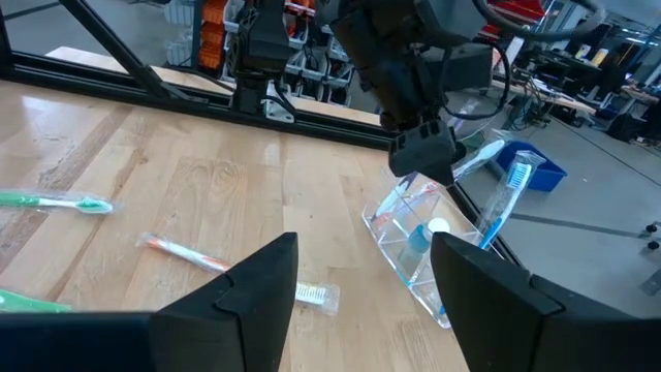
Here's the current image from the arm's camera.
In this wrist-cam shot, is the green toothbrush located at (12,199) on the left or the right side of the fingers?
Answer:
left
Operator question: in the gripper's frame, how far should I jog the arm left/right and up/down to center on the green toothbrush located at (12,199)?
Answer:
left by 320 mm, down by 68 mm
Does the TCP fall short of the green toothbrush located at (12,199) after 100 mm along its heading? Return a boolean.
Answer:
true
